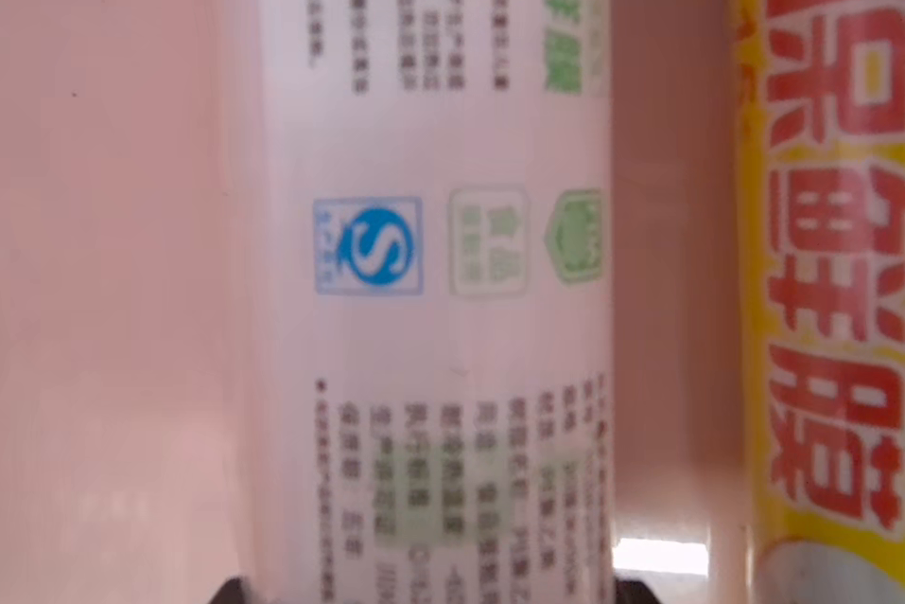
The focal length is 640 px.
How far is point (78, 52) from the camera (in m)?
0.145
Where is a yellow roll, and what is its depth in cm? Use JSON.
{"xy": [900, 195], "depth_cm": 8.0}
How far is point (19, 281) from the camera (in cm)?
15.7
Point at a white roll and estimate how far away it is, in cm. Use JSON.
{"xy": [438, 293], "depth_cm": 7.5}
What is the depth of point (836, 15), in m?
0.080
